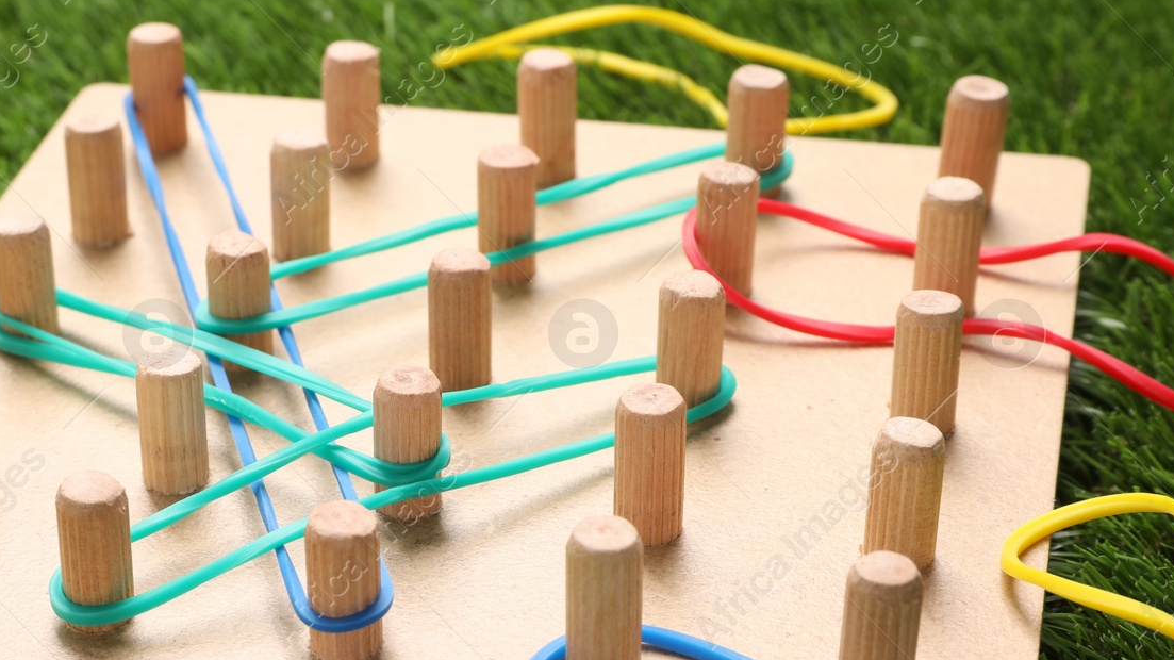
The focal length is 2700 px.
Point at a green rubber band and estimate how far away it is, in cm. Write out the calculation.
Pixel: (377, 499)
Endpoints: (55, 612), (734, 388)
Size in pixels = √((734 − 55)² + (612 − 388)²) = 715 px
Physical size ≈ 9.8 cm
Distance = focal length × physical size ÷ size in pixels = 2700 × 9.8 ÷ 715 = 37.0 cm
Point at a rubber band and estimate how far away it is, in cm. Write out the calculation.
Pixel: (495, 256)
Endpoints: (198, 323), (791, 153)
Size in pixels = √((791 − 198)² + (323 − 153)²) = 617 px
Physical size ≈ 9.7 cm
Distance = focal length × physical size ÷ size in pixels = 2700 × 9.7 ÷ 617 = 42.4 cm
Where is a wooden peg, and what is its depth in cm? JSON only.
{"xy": [879, 638], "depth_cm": 34.0}
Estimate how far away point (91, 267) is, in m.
0.45
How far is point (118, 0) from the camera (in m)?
0.55
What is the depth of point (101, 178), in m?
0.45
